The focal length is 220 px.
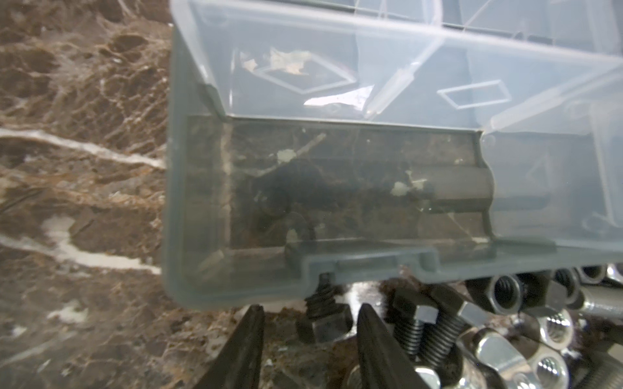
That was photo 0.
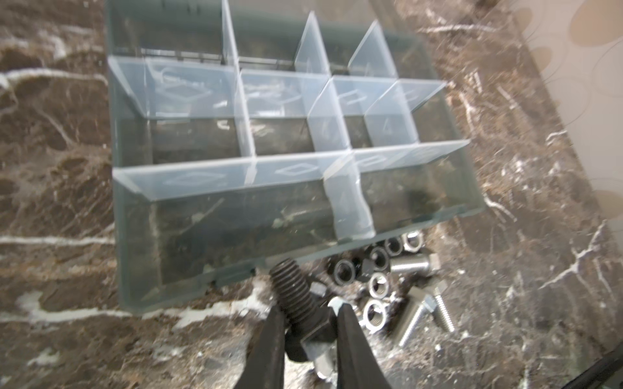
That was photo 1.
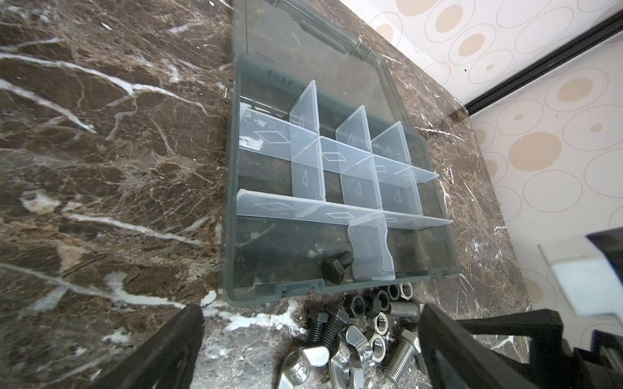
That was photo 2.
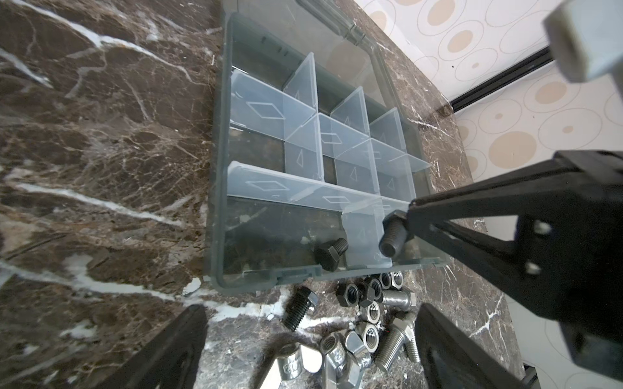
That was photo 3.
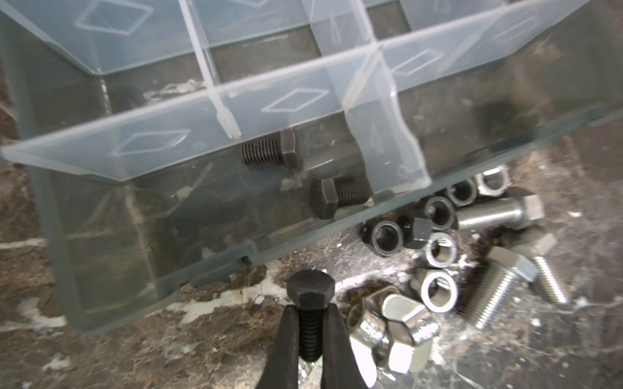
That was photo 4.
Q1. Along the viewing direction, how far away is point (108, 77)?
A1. roughly 13.6 cm

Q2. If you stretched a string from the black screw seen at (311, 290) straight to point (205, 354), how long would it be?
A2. roughly 9.1 cm

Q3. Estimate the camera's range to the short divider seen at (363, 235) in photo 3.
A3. roughly 22.3 cm

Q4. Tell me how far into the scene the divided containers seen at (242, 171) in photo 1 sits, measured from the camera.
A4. roughly 14.9 cm

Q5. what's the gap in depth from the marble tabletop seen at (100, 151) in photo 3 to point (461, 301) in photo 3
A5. roughly 24.7 cm

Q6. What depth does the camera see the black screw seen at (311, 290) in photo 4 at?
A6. roughly 8.6 cm

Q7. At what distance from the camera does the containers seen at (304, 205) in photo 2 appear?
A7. roughly 18.3 cm

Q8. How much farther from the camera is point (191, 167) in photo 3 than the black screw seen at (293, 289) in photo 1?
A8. 8.3 cm

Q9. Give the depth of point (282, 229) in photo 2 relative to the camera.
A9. roughly 21.9 cm

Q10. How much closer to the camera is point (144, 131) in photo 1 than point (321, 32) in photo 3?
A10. 17.3 cm

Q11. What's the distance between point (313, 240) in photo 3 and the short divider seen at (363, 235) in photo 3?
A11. roughly 5.1 cm

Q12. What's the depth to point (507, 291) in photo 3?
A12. roughly 11.8 cm

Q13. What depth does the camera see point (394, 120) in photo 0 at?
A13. roughly 11.2 cm

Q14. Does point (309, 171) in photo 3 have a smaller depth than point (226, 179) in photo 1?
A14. nope

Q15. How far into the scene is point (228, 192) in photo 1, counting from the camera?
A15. roughly 18.3 cm

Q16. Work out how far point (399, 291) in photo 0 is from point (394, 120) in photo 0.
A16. roughly 7.9 cm

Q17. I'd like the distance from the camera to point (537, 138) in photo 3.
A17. roughly 59.5 cm

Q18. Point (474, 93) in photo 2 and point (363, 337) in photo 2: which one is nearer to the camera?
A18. point (363, 337) in photo 2

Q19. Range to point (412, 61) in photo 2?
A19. roughly 60.3 cm

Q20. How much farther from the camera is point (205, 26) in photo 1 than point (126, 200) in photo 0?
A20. 8.8 cm

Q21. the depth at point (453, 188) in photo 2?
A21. roughly 46.5 cm

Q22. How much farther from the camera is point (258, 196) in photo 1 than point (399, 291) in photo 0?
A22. 8.6 cm

